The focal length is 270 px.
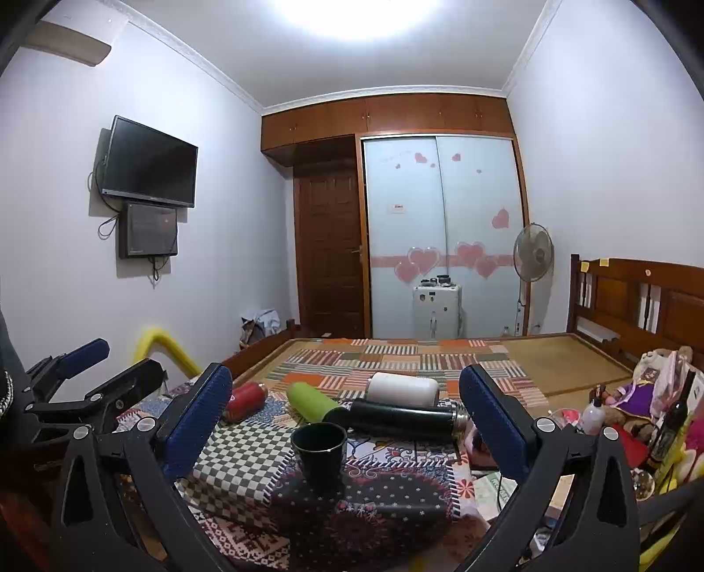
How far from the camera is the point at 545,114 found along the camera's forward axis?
4.117ft

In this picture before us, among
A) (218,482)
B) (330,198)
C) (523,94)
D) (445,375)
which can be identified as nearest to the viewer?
(218,482)

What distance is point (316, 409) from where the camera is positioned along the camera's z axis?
457 mm

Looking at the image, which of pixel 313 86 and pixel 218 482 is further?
pixel 313 86

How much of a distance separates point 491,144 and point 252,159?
2.28 metres

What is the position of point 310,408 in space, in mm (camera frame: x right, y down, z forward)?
(-61, 215, 468)

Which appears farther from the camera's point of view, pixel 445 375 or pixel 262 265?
pixel 262 265

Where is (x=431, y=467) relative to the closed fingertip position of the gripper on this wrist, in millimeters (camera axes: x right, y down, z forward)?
(133, 231, 209)

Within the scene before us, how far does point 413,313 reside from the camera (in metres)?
2.04

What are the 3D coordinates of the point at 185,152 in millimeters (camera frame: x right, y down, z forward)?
(-1013, -888, 1353)

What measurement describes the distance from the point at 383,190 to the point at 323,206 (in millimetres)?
965

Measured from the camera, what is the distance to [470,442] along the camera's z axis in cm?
38.6

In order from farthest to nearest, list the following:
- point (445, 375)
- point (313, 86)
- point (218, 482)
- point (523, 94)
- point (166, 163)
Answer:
1. point (313, 86)
2. point (523, 94)
3. point (166, 163)
4. point (445, 375)
5. point (218, 482)

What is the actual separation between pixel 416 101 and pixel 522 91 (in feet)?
3.41

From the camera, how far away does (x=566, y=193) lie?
1286 millimetres

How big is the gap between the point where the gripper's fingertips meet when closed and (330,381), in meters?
1.03

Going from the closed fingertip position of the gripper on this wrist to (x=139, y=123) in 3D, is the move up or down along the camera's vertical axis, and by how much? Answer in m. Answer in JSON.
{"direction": "up", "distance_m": 0.951}

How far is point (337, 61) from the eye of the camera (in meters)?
1.65

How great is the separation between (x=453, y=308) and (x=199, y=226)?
1.93 m

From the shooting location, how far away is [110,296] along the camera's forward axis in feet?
3.20

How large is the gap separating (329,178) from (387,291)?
156.2cm

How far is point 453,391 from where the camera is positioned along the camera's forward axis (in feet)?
3.00

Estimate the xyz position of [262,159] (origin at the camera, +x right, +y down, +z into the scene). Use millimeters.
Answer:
(-855, -1380, 2516)

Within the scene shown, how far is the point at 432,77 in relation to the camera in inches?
72.03

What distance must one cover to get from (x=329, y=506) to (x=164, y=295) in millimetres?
1537

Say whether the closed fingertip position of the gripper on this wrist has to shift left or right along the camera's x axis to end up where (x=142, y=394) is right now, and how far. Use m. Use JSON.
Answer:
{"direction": "left", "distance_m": 0.109}

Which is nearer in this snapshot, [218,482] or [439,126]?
[218,482]
